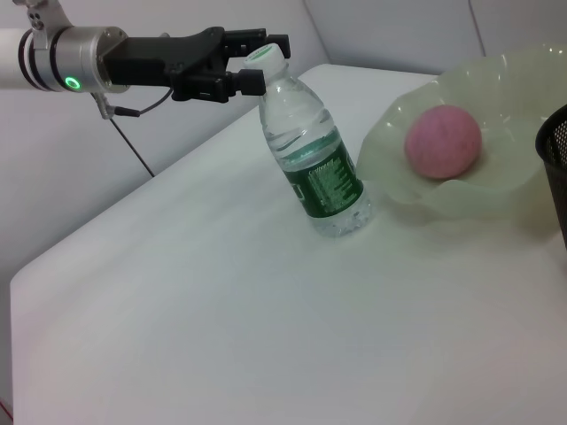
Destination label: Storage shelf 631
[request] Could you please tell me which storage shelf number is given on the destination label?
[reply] Storage shelf 631
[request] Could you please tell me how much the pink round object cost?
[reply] I'm sorry, but the photo can't show how much the pink round object cost.
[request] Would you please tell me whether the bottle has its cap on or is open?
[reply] The bottle is closed, with its cap on.
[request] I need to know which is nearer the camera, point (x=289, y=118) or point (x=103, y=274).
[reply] point (x=289, y=118)
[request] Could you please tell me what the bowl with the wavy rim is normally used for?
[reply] It is normally used for holding or serving items such as fruit or other food.
